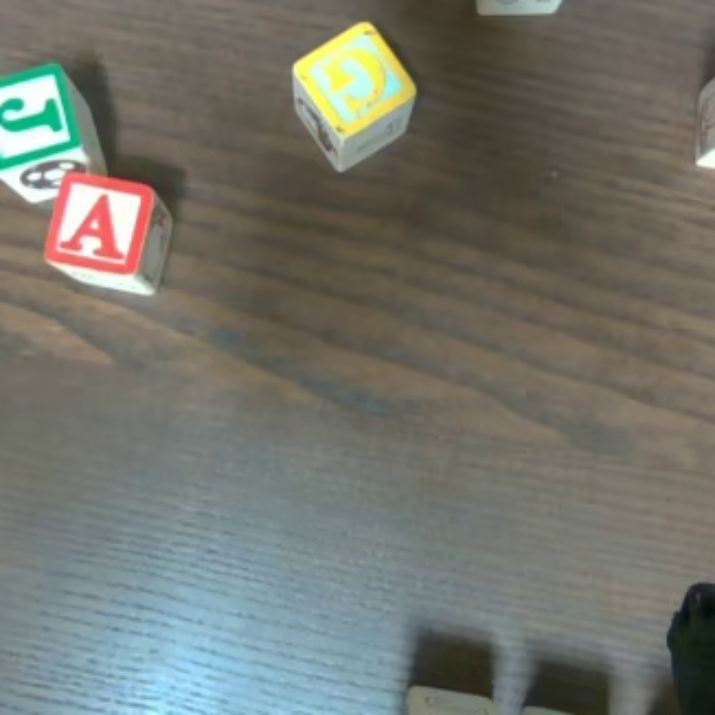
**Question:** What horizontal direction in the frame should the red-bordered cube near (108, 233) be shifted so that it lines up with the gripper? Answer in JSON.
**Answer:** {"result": "right"}

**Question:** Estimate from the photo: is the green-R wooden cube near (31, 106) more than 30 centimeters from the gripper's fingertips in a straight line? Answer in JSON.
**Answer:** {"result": false}

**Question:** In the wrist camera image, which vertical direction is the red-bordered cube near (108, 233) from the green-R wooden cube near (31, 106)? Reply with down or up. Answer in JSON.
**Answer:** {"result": "down"}

